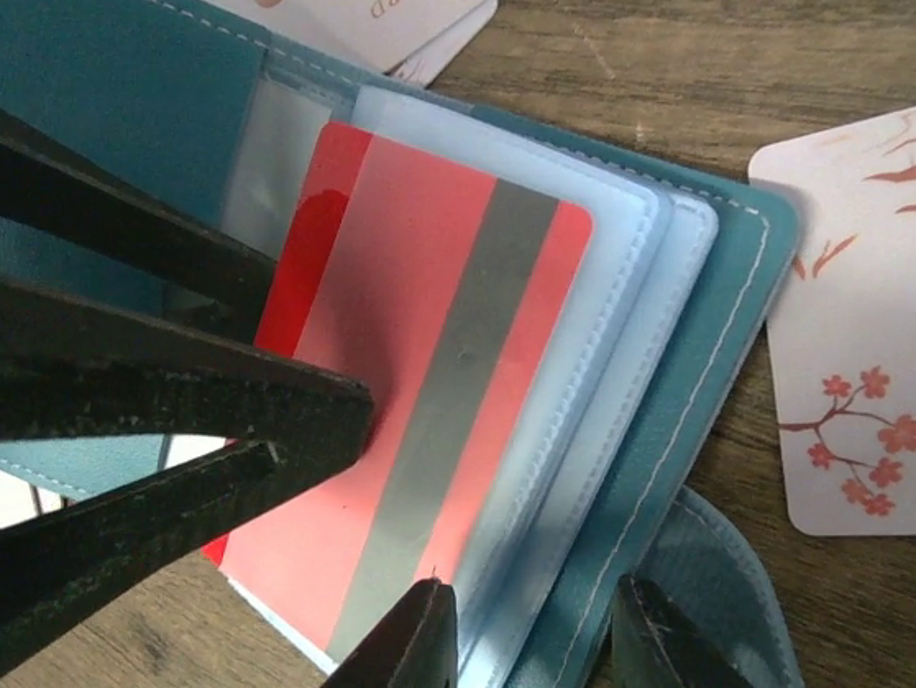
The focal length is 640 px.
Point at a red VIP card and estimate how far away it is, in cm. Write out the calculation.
Pixel: (429, 268)
Edges: (300, 633), (461, 166)
Size in the image = sqrt((461 - 300)**2 + (633 - 166)**2) = 494 px
Physical size ~ 8.3 cm
Distance = focal length * physical size / size in the image = 640 * 8.3 / 494 = 10.8 cm
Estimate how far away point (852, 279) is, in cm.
8.4
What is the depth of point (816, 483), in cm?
8.6
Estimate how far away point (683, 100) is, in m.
0.10
